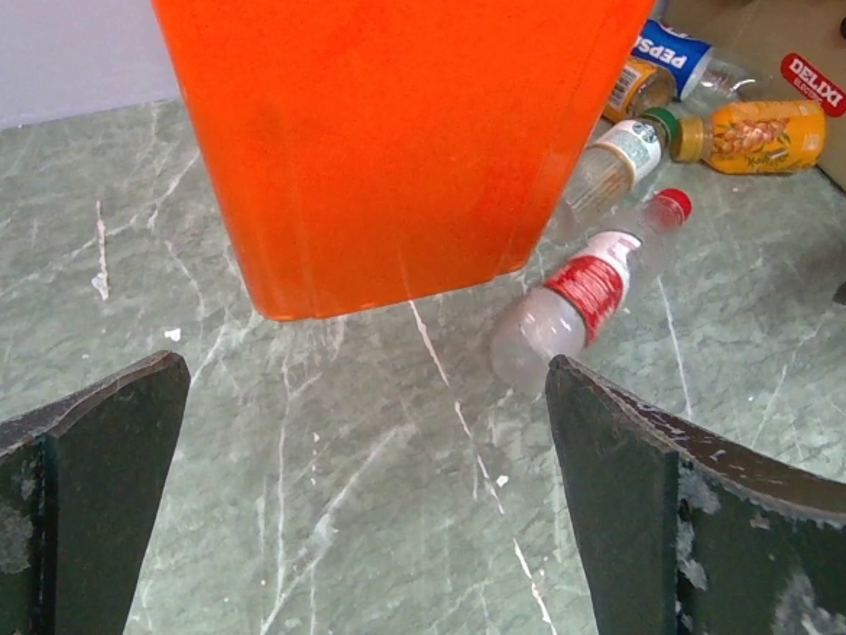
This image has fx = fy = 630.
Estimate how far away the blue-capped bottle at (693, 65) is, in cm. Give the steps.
Actual size ≈ 5.3 cm
Edges: (677, 91), (708, 44)
Size in pixels = sqrt((708 - 677)^2 + (91 - 44)^2) = 56 px
Depth = focal length * actual size / size in pixels = 630 * 5.3 / 56 = 59.6 cm
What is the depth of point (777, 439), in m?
0.44
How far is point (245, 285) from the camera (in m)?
0.49
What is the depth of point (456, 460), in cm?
42.3
